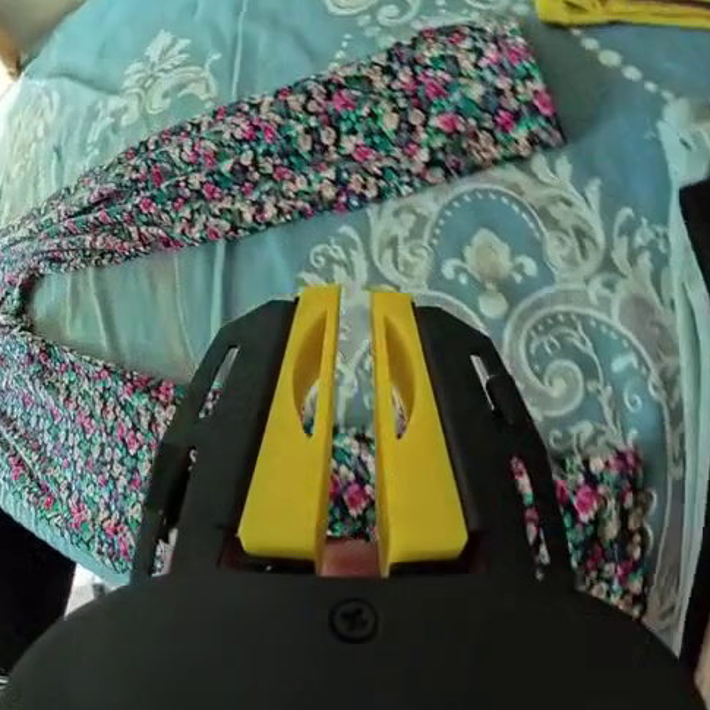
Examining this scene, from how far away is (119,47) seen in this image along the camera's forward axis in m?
0.45

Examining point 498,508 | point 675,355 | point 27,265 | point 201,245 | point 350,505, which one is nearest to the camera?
point 498,508

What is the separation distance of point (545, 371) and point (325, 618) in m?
0.23

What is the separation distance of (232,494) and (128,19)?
0.75 metres

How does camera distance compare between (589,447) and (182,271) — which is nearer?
(589,447)

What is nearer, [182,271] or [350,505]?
[350,505]

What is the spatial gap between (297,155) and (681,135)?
0.28 metres

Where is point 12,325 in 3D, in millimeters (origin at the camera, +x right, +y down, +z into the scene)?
(-480, -27, 459)

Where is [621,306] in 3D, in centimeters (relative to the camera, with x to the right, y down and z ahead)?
(16.7, -2.7, 22.5)

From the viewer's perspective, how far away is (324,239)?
30.3cm

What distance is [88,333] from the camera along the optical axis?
0.40 m

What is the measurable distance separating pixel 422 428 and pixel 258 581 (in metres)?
0.04

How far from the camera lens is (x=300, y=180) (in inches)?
11.88

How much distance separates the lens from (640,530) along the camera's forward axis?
209 millimetres

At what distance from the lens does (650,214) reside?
220 millimetres

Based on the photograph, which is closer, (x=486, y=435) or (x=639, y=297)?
(x=486, y=435)

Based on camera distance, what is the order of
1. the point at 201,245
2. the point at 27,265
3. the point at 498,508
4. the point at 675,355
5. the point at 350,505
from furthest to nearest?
1. the point at 27,265
2. the point at 201,245
3. the point at 350,505
4. the point at 675,355
5. the point at 498,508

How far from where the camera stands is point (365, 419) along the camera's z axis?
0.931 ft

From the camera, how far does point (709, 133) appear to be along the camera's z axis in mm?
158

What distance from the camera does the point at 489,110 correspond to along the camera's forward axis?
0.24 meters

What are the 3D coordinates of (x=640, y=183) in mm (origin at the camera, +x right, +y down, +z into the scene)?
(195, -111, 222)

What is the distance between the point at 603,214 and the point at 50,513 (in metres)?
0.63

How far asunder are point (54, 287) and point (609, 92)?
62.5cm
